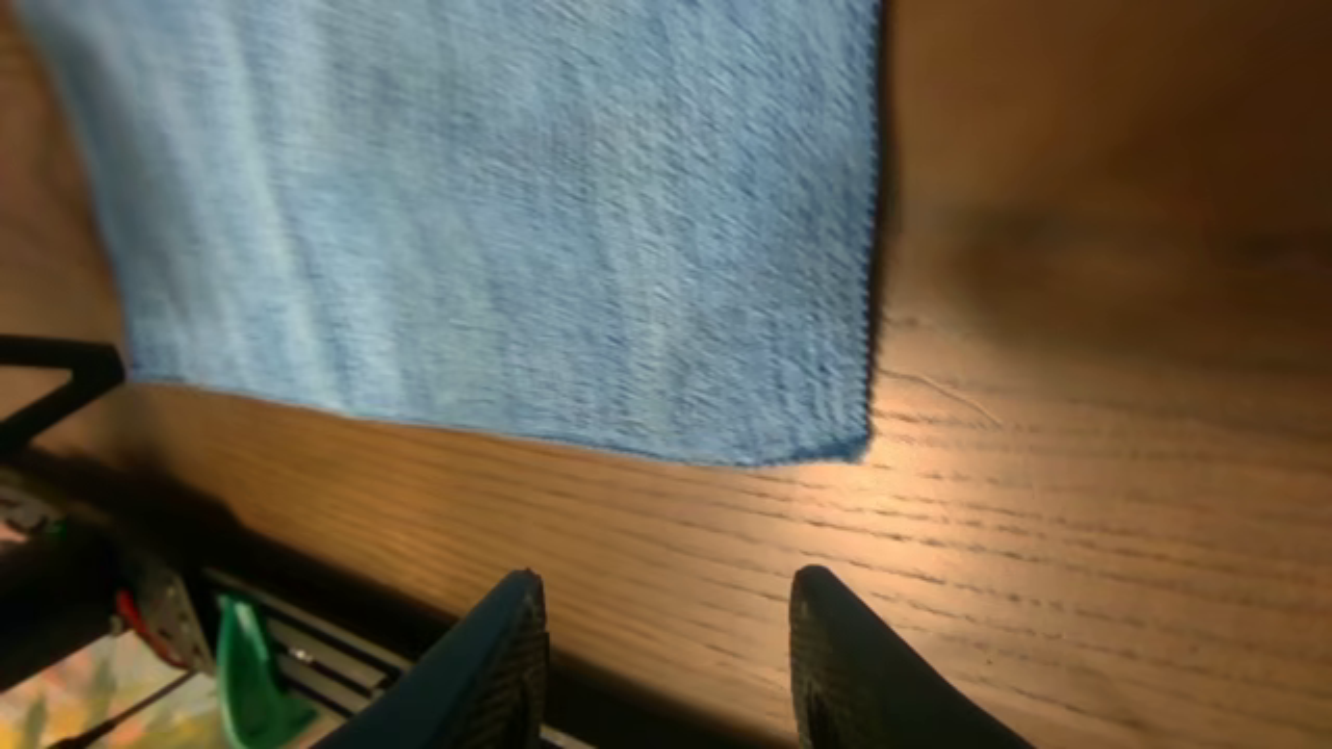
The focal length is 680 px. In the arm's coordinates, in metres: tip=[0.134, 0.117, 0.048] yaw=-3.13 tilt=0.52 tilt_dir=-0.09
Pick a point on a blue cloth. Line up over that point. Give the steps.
Blue cloth: at (483, 215)
Going straight down, the gripper lands at: (803, 442)
Error right in the image ≈ -0.087 m
Error up in the image ≈ 0.041 m
Image right, in the arm's axes = (cos(yaw), sin(yaw)) = (cos(-3.13), sin(-3.13)) = (-1.000, -0.012)
Image up, in the arm's axes = (-sin(yaw), cos(yaw)) = (0.012, -1.000)
Move = error right · image right + error up · image up = -0.087 · (-1.000, -0.012) + 0.041 · (0.012, -1.000) = (0.087, -0.040) m
Target = tip + move = (0.134, 0.117) + (0.087, -0.040) = (0.221, 0.077) m
Length of the move = √(0.087² + (-0.040)²) = 0.096 m
Lined up before the move (within 0.02 m)? 0.096 ≥ 0.02, so no
